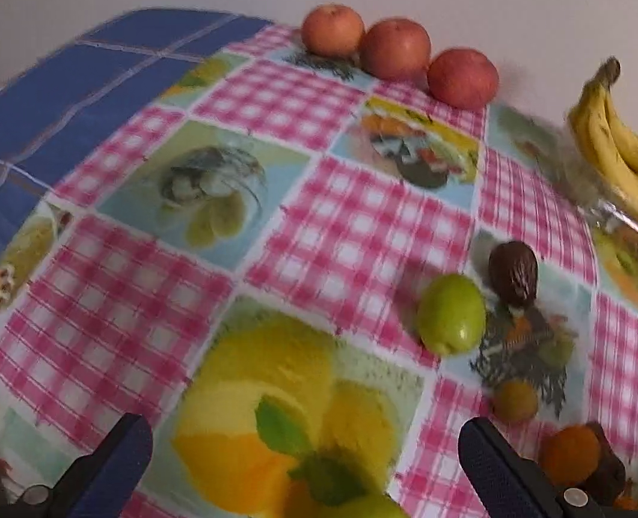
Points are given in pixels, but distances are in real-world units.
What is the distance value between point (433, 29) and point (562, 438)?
443 mm

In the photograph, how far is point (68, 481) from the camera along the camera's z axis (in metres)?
0.057

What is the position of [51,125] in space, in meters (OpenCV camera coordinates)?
(-0.251, -0.139, 0.270)

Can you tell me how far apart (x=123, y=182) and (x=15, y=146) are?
6.18 inches

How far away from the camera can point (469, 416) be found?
179 mm

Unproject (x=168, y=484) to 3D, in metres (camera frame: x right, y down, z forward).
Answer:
(-0.070, 0.103, 0.139)

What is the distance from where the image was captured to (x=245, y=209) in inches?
9.24

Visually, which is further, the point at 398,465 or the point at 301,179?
the point at 301,179

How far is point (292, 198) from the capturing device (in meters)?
0.245

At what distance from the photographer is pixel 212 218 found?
0.227 m

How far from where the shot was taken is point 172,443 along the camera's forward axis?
0.150 metres

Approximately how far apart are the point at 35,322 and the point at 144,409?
0.300 feet

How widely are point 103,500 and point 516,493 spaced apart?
98mm

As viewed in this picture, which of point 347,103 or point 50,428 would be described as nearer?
point 50,428

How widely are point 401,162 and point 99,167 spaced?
0.234m

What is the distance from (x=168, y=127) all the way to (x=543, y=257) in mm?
315

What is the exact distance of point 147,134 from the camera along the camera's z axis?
268 millimetres

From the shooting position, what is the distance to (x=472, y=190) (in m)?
0.276

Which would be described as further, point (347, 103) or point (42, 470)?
point (347, 103)

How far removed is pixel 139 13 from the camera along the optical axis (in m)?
0.453

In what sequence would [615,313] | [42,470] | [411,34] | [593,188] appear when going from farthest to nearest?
[411,34]
[593,188]
[615,313]
[42,470]

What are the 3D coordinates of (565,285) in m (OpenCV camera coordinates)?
(0.190, 0.014, 0.239)

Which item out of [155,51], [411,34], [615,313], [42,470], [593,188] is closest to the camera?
[42,470]
